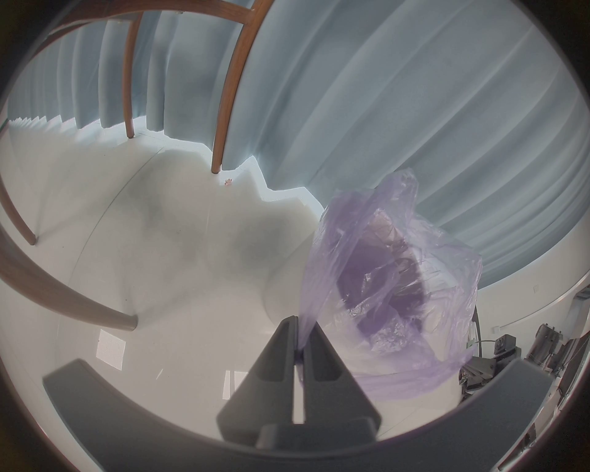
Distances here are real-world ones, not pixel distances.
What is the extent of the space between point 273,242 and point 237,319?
206 millimetres

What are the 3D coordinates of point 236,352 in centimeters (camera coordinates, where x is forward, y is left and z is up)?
(24.8, 10.9, -21.9)

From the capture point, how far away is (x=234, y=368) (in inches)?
9.01

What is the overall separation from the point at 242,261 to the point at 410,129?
48.2cm

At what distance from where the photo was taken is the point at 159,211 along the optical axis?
0.30 m

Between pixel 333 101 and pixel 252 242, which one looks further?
pixel 252 242

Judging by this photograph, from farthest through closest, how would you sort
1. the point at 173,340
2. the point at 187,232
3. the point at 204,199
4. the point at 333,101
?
the point at 204,199 → the point at 187,232 → the point at 333,101 → the point at 173,340

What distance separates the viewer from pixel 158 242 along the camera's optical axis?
273 millimetres

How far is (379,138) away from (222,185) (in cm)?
43.2

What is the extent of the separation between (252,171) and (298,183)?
0.516 ft

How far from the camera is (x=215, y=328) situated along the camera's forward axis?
0.25m

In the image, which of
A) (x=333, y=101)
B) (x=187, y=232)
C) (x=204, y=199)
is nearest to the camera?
(x=333, y=101)

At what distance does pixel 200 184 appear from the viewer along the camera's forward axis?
385 millimetres

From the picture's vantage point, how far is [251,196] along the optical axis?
0.45 metres

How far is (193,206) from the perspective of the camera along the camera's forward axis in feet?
1.15

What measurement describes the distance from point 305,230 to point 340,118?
0.32 m

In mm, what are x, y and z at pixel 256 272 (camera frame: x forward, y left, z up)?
(354, 86, -83)

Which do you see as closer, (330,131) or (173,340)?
(173,340)

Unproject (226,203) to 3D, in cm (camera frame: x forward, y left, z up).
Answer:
(39.9, 17.9, 8.8)

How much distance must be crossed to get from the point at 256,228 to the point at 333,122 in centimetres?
32.3

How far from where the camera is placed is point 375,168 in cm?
35.3

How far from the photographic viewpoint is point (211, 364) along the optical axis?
215mm

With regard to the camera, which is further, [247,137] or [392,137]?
[247,137]
